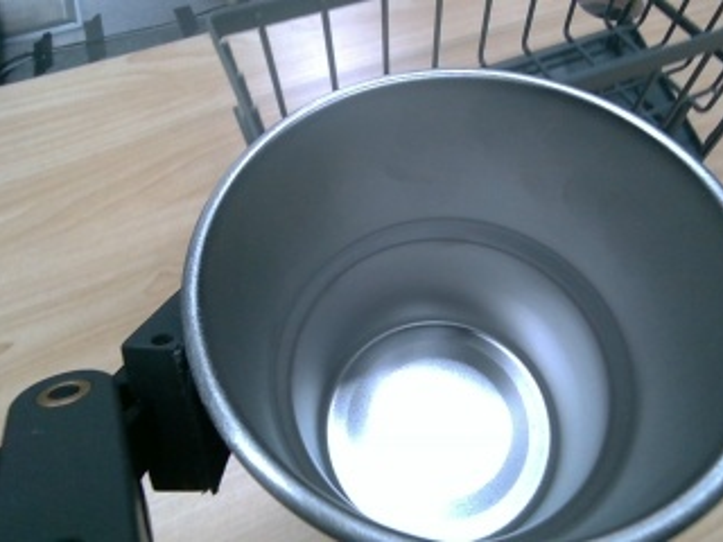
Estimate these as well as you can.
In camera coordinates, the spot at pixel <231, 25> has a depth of 19.9 cm.
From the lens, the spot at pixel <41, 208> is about 28.6 cm away.
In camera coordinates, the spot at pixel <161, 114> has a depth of 31.8 cm.
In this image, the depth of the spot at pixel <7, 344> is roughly 24.7 cm.
